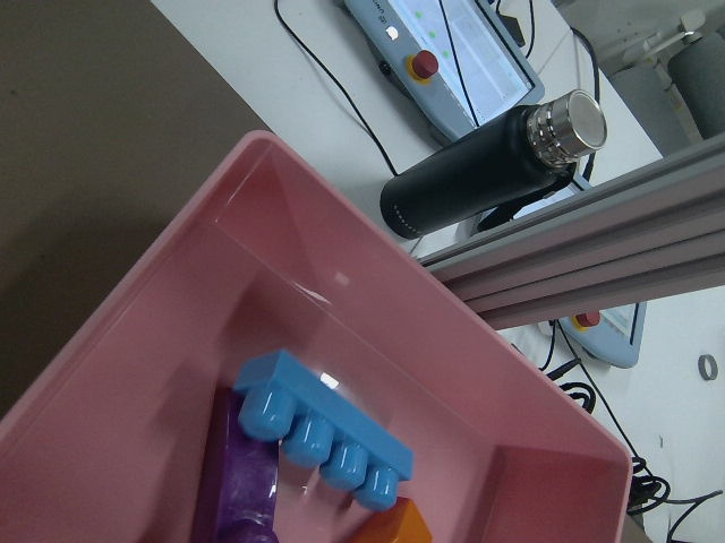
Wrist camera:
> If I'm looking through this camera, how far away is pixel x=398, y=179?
54.3 cm
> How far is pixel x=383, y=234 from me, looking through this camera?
28.5 cm
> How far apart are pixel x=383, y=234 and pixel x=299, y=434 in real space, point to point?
12.0 cm
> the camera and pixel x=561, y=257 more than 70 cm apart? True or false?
false
